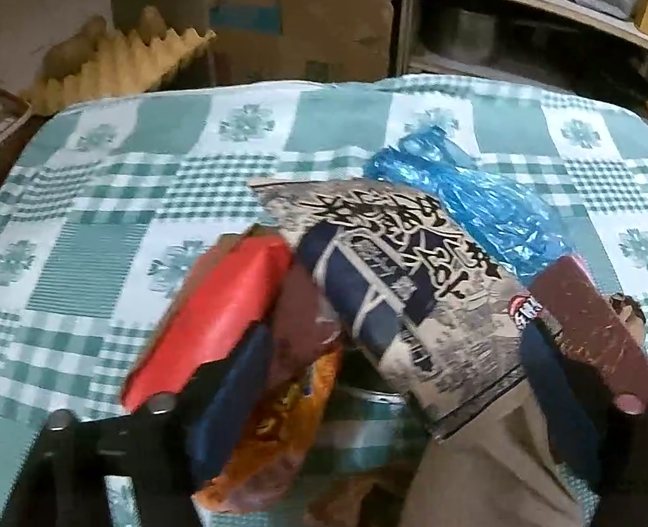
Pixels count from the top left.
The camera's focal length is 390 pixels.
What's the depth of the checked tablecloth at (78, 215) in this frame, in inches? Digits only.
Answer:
10.1
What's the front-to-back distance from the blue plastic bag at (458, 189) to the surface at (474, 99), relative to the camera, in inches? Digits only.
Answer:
4.6
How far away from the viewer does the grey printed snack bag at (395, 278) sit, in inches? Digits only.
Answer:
4.3
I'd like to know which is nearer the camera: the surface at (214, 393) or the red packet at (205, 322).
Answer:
surface at (214, 393)
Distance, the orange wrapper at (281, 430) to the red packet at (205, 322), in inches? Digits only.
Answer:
1.8
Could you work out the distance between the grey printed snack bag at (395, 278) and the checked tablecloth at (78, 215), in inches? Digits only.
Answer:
10.2
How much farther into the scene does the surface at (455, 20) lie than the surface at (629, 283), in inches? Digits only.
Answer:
17.4
